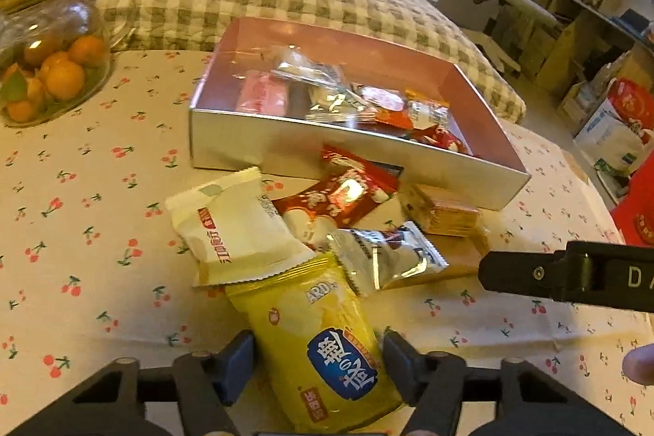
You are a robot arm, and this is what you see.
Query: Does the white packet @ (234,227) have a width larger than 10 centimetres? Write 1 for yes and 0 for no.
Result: 0
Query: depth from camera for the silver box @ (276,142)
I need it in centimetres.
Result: 20.2
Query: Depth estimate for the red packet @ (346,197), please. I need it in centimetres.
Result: 19.2
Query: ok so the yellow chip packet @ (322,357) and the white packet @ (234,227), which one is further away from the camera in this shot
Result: white packet
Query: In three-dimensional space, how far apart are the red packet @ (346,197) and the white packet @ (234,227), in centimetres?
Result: 6.5
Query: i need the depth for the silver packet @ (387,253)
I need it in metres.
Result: 0.168
